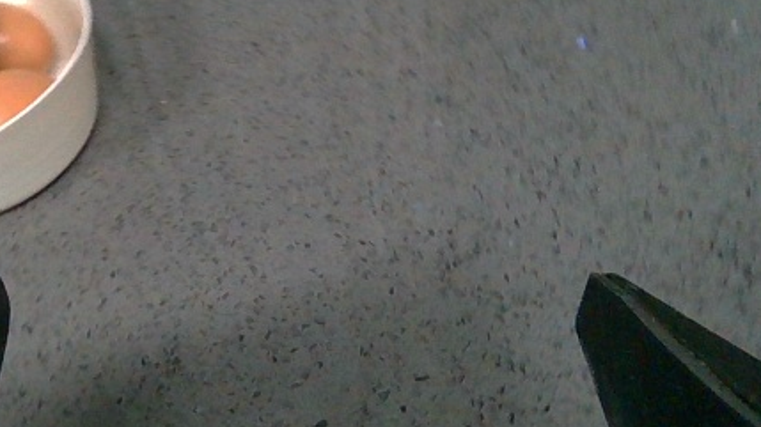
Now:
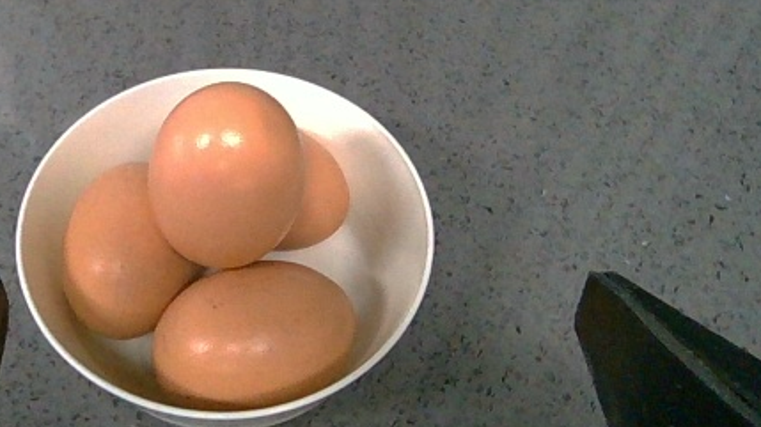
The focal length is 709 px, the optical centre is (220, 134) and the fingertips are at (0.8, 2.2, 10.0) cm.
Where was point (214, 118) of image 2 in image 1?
out of view
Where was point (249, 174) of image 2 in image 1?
out of view
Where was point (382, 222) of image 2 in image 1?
[72, 35]
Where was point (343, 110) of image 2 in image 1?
out of view
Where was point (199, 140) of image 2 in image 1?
out of view
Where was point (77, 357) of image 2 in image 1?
out of view
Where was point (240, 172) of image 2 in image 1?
out of view
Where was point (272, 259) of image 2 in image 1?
out of view
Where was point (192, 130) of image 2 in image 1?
out of view
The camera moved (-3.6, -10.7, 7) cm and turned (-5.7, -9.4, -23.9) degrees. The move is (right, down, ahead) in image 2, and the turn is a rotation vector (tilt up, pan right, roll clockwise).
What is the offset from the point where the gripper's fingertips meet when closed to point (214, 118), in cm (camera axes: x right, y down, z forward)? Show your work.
Match in image 1: out of view, so can't triangulate
Depth by eye ~ 17.2 cm
Right of the camera = (x - centre x) * depth / focal length = (214 - 220) * 17.2 / 709 = -0.1 cm
Down from the camera = (y - centre y) * depth / focal length = (118 - 134) * 17.2 / 709 = -0.4 cm
Offset = (right, down, depth) - fingertips = (-0.1, -0.4, 17.2) - (0.8, 2.2, 10.0) = (-0.9, -2.6, 7.2) cm
Between the fingers? no
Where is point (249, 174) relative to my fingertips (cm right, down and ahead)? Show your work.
Match in image 1: out of view, so can't triangulate
Depth by eye ~ 17.2 cm
Right of the camera = (x - centre x) * depth / focal length = (249 - 220) * 17.2 / 709 = 0.7 cm
Down from the camera = (y - centre y) * depth / focal length = (174 - 134) * 17.2 / 709 = 1.0 cm
Offset = (right, down, depth) - fingertips = (0.7, 1.0, 17.2) - (0.8, 2.2, 10.0) = (-0.1, -1.2, 7.2) cm
Between the fingers? no
